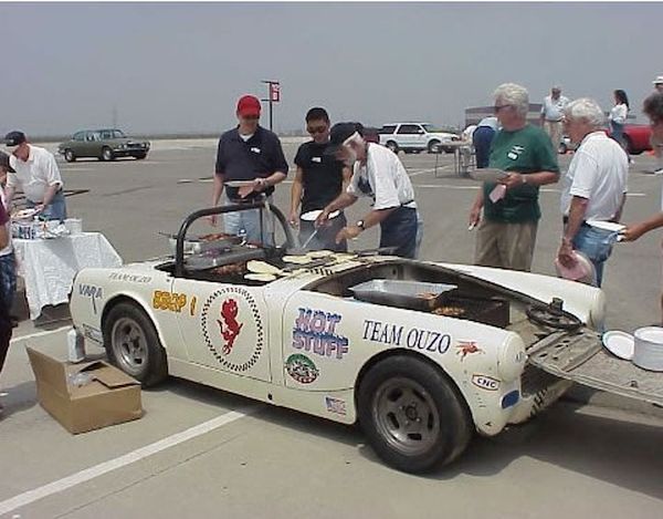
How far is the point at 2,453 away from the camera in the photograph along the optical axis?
3.85m

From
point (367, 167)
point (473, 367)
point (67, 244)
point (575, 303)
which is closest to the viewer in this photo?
point (473, 367)

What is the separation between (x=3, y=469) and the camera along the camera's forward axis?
3.64 m

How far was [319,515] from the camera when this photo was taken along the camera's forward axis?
3.12 metres

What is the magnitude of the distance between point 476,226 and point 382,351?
2.63 metres

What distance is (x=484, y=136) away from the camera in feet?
27.9

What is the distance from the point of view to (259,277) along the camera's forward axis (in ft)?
13.4

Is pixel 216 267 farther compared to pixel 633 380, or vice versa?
pixel 216 267

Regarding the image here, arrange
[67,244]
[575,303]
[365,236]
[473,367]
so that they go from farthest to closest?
[365,236]
[67,244]
[575,303]
[473,367]

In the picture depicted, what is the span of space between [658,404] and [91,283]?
352cm

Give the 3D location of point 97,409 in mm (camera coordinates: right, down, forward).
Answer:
(-1314, 845, 4059)

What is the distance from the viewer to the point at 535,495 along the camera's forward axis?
3.25m

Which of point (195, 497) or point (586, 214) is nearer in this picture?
point (195, 497)

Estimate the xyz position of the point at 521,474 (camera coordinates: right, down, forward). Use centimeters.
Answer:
(91, 103, 346)

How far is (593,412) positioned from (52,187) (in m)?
5.57

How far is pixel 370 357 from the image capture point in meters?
3.43

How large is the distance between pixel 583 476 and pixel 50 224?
506cm

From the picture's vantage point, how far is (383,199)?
4.75 m

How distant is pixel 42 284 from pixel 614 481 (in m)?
4.89

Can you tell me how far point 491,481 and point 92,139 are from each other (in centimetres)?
3269

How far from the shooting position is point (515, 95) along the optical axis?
15.7 ft

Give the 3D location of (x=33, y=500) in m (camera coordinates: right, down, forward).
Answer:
(-1.37, 1.11, 3.31)

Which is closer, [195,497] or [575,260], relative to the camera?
[195,497]
